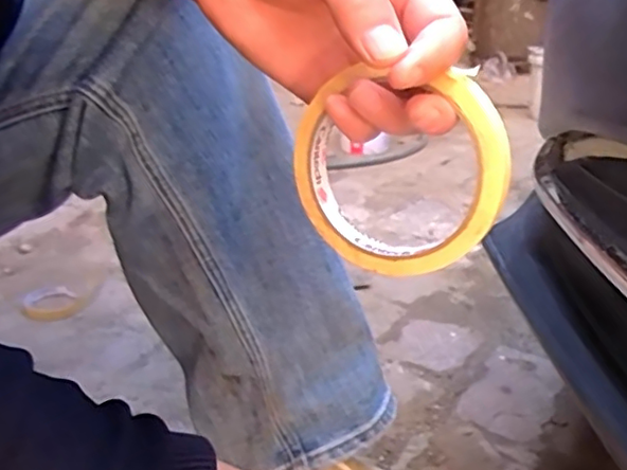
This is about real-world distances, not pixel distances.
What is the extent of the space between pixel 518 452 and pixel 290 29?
0.588 metres

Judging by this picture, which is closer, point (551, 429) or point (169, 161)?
point (169, 161)

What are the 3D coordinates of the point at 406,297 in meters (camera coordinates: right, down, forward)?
(0.154, 0.105, 1.047)

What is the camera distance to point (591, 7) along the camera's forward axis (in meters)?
0.405

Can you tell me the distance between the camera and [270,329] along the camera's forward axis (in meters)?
0.499

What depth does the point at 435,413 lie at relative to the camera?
0.759 m

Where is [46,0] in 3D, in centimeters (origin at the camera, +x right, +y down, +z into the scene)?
(-17.5, -15.3, 40.4)

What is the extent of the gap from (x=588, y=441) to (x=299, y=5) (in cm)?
63.9

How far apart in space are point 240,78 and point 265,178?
2.99 inches

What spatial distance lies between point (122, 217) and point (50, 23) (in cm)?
13.9

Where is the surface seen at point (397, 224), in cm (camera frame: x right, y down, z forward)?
(18.3, -2.2, 136.8)

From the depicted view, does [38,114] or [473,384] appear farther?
[473,384]

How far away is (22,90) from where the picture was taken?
413mm

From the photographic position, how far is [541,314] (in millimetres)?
462

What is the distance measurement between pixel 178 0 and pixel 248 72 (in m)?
0.068

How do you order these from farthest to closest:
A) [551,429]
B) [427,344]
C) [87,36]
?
[427,344] → [551,429] → [87,36]

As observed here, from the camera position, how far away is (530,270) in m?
0.536

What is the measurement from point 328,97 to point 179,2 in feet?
0.629

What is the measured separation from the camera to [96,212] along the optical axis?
4.481ft

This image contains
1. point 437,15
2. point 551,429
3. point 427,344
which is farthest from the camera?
point 427,344

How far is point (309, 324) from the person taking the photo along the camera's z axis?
491 mm

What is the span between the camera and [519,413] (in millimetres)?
765
